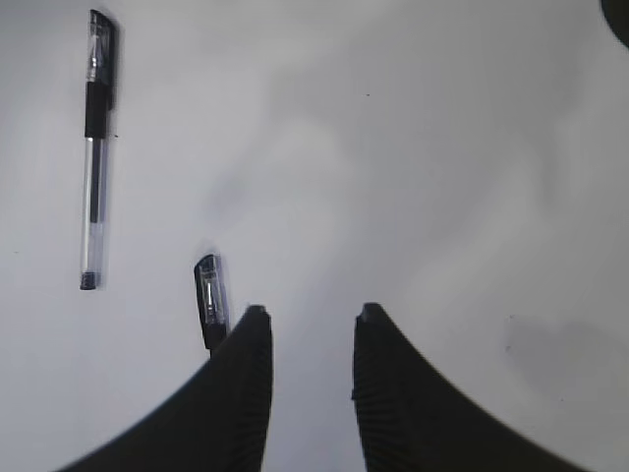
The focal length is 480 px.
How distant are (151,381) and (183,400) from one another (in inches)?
8.69

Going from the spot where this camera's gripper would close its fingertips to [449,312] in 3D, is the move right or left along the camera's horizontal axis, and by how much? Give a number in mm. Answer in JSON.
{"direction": "right", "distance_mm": 75}

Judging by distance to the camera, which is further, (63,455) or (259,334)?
(63,455)

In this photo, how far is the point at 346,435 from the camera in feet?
0.892

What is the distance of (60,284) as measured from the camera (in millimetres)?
276

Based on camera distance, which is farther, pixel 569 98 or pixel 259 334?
pixel 569 98

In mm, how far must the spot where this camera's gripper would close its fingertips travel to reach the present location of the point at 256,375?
32

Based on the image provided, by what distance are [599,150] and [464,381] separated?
0.144 metres

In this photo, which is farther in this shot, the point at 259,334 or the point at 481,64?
the point at 481,64

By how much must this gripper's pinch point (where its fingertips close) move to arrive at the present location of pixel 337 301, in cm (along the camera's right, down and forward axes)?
(1.3, 2.2, 14.9)

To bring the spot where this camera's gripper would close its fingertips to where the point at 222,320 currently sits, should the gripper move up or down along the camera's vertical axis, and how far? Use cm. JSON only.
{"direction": "down", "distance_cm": 3.2}

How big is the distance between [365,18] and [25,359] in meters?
0.271

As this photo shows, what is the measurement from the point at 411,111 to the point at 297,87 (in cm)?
6.4

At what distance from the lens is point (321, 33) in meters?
0.266

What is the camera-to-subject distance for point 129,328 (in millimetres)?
275

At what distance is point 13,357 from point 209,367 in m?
0.251

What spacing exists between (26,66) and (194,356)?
0.619 feet

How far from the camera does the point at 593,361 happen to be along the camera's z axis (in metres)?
0.264

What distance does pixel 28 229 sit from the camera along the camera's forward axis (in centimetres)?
27.6

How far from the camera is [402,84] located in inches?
10.42

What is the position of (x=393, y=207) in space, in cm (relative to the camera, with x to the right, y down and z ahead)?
(4.3, -0.5, 26.7)

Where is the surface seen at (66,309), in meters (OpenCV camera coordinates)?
(-0.142, 0.052, 0.276)

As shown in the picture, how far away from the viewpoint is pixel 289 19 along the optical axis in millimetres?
266

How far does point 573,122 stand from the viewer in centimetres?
26.1

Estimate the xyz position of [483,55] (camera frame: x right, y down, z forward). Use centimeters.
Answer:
(9.0, -8.7, 26.2)
